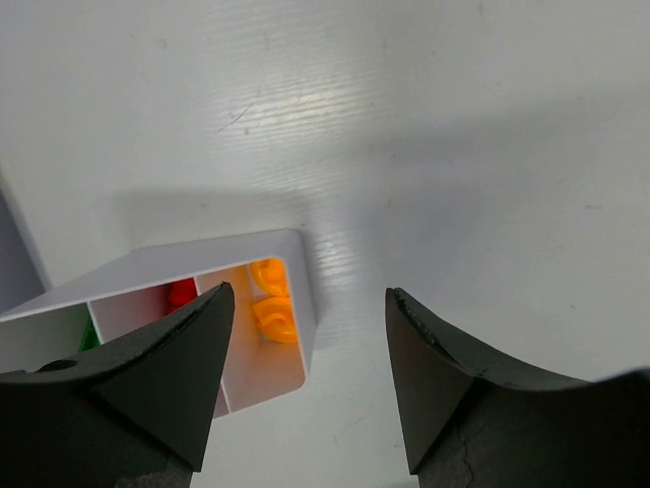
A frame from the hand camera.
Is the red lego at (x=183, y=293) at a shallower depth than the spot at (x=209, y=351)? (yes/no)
no
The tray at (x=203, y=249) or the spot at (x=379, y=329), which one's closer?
the tray at (x=203, y=249)
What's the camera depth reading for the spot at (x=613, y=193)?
roughly 10.9 inches
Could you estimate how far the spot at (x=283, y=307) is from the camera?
roughly 12.1 inches
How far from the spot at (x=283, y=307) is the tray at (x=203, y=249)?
roughly 3.0 inches
